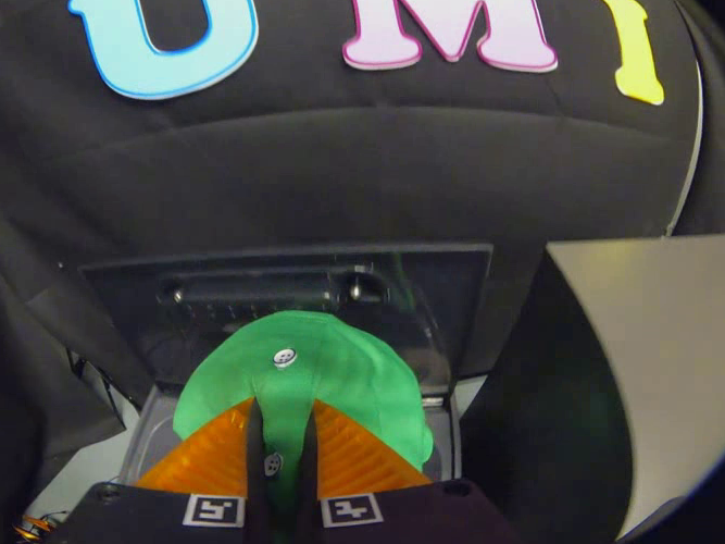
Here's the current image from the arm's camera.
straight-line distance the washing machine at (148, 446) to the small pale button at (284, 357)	32.2 centimeters
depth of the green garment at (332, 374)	14.6 centimeters
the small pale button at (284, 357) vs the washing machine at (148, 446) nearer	the small pale button
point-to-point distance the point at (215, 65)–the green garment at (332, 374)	50.5 centimeters
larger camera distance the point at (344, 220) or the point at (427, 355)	the point at (344, 220)
